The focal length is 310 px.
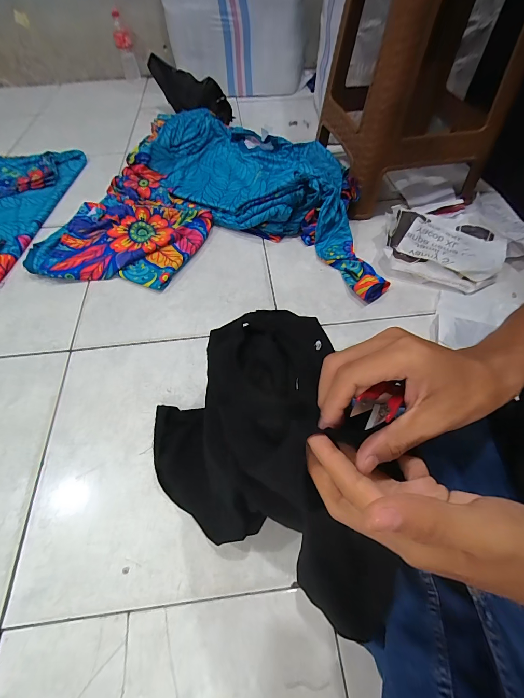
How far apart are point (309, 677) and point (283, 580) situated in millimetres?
93

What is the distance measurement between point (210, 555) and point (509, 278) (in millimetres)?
781

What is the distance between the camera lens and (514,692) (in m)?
0.224

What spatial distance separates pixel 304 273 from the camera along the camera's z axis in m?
0.684

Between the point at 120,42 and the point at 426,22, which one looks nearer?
the point at 426,22

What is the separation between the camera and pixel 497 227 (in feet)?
2.376

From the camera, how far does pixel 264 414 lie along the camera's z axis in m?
0.296

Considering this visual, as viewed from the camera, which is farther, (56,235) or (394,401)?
(56,235)

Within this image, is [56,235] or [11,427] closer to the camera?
[11,427]

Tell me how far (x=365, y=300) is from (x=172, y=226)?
0.487 meters

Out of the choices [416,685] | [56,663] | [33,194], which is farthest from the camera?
[33,194]

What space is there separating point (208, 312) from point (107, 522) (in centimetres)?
38.6

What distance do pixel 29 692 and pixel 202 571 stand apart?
214mm

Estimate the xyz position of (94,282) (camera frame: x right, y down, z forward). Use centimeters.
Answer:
(-36.2, -14.3, 66.7)

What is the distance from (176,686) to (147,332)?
501 millimetres

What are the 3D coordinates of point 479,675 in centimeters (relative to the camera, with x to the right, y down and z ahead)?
(17.5, 26.4, 24.9)

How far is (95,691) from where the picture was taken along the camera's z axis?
350mm

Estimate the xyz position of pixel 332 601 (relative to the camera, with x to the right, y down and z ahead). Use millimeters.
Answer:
(69, 245, 298)

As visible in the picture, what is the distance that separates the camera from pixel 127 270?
669 millimetres

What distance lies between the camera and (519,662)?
0.750 feet

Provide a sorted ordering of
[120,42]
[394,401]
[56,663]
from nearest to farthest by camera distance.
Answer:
1. [394,401]
2. [56,663]
3. [120,42]

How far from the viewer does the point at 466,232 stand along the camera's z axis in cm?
70.9

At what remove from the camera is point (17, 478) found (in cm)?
45.8
